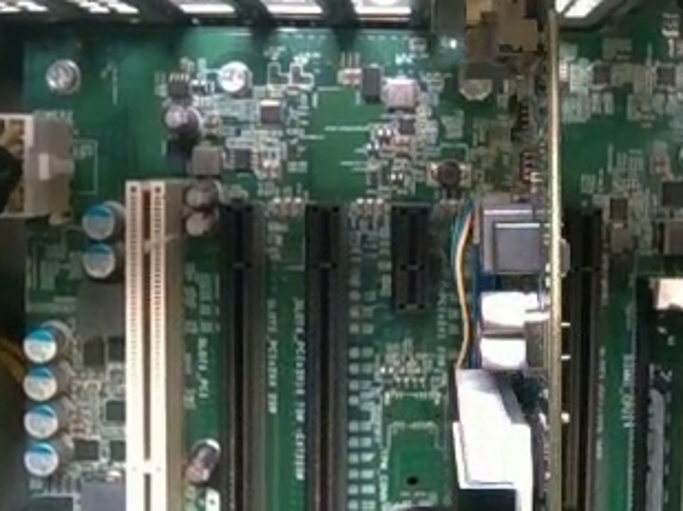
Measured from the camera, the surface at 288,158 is 21.5 cm away.
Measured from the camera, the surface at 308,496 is 22.0 cm away.
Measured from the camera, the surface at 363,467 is 22.0 cm away.
